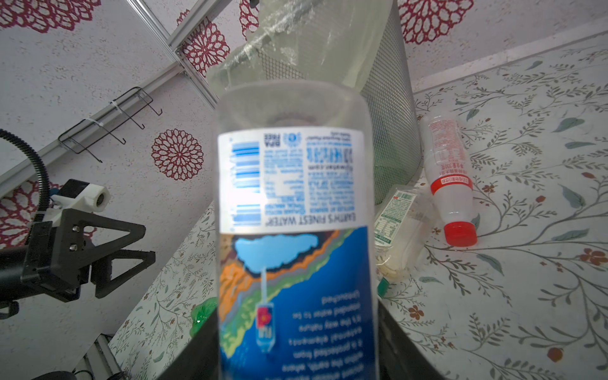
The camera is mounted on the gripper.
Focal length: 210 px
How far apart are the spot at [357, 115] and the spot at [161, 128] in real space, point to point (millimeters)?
816 millimeters
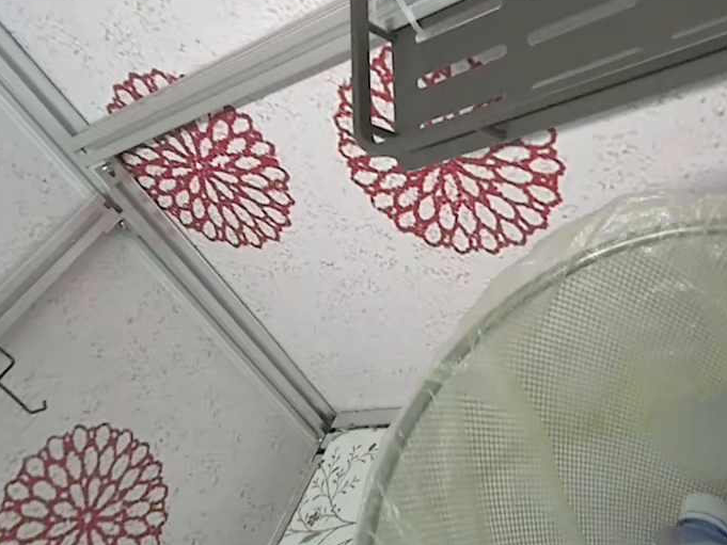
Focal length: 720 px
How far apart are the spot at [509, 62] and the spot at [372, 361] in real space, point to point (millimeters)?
496 millimeters
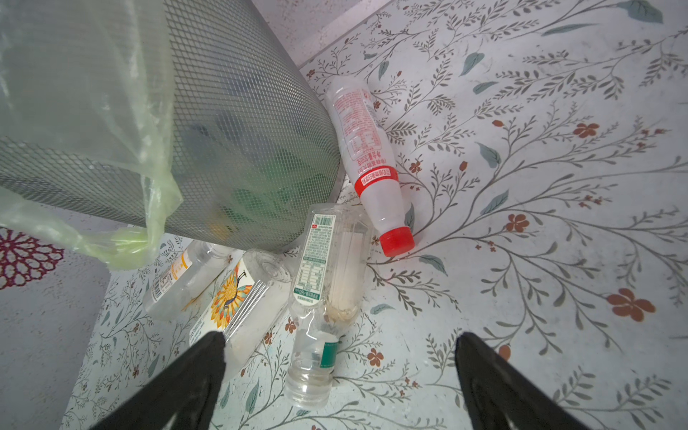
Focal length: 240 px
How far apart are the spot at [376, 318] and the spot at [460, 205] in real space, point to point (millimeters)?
128 millimeters
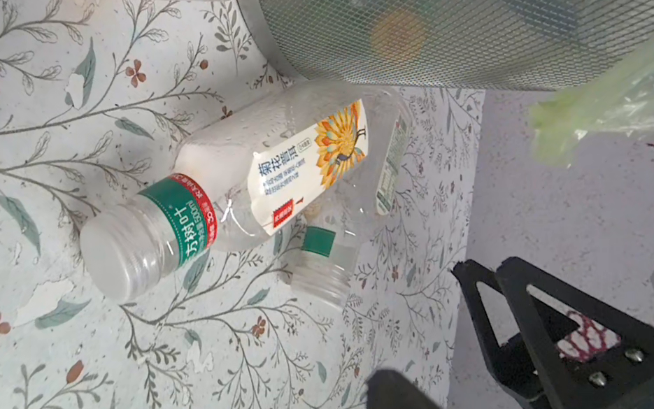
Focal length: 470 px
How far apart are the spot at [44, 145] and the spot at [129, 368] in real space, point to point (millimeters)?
131 millimeters
